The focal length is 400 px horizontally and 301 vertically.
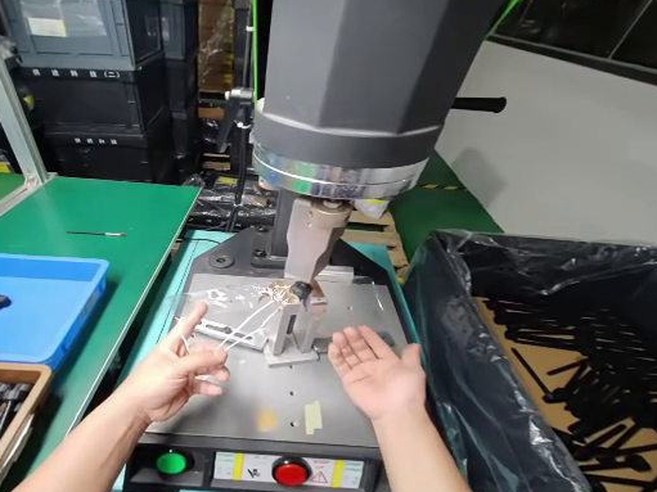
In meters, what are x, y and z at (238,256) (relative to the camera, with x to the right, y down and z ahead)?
(-0.183, 0.027, 0.785)

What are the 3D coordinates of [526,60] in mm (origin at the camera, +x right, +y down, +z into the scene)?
(887, -1139, 2090)

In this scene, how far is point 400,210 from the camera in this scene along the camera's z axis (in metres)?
3.062

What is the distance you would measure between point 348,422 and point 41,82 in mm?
1529

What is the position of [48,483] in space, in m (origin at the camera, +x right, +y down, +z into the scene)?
(-0.229, 0.260, 0.289)

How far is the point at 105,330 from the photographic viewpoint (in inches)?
22.19

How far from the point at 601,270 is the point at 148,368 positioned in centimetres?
89.4

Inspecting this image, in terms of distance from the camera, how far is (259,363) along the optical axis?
1.840 feet

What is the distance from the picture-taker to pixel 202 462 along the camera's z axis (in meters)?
0.463

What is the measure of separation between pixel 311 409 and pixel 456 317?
0.925 ft

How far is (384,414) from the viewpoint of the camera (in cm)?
46.1

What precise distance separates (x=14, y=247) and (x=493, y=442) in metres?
0.876

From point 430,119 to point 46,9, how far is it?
1.363 m

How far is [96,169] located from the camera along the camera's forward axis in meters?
1.427

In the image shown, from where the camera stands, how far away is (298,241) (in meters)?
0.412

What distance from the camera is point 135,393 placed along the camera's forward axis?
0.355 meters

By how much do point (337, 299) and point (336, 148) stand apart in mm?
497

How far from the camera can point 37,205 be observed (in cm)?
87.1
